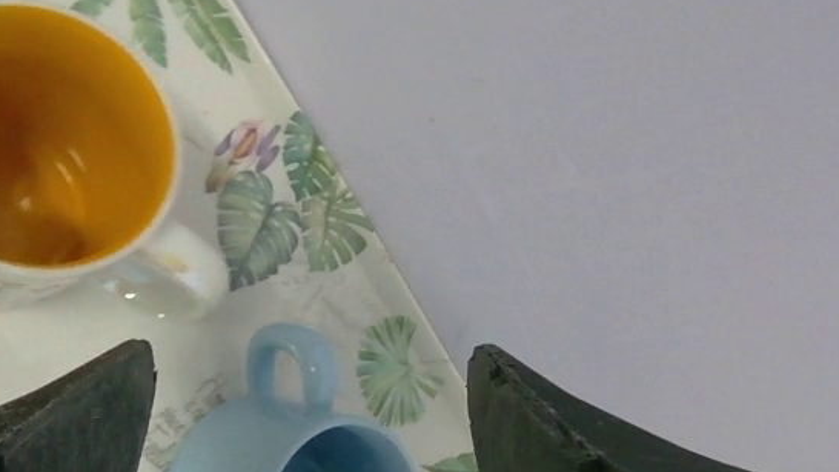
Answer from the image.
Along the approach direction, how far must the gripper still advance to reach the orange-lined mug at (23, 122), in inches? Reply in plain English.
The fingertips would draw even with the orange-lined mug at (23, 122) after a forward move of 6.0 in.
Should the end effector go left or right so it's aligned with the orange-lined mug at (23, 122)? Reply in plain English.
Compared with the jaws, the orange-lined mug at (23, 122) is off to the left.
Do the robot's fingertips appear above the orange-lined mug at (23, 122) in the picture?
No.
